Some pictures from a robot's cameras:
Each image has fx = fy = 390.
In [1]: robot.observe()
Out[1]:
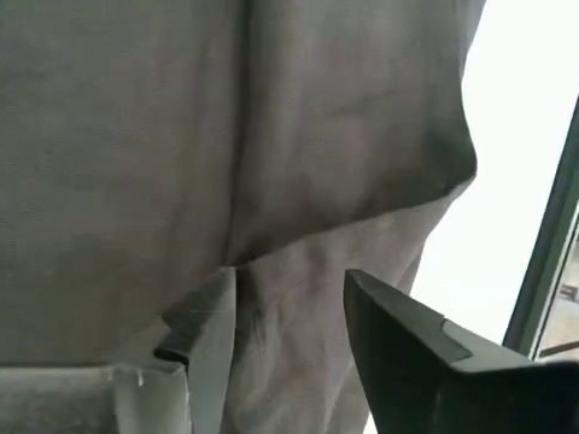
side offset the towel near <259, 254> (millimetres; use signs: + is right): -8
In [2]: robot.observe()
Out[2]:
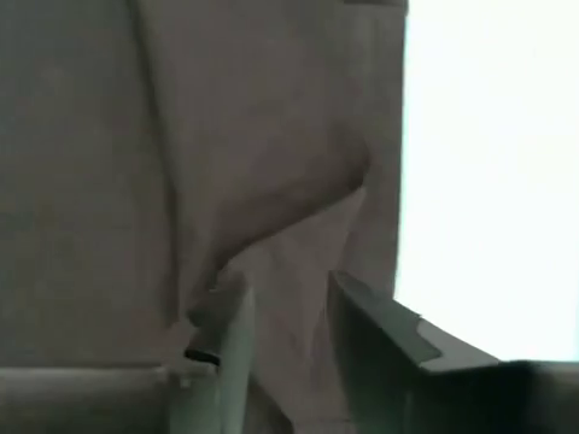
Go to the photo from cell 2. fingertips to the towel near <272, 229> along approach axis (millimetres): 88
